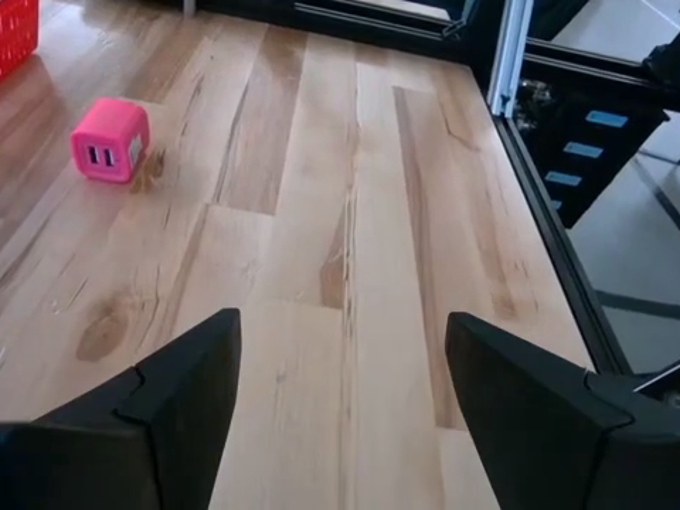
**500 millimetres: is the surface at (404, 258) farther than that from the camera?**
no

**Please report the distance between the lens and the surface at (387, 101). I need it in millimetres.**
427

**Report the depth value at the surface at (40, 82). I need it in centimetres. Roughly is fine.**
33

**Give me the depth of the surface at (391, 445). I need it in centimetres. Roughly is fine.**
20

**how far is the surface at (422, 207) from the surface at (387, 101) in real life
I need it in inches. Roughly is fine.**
6

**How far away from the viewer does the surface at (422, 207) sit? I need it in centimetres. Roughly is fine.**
32

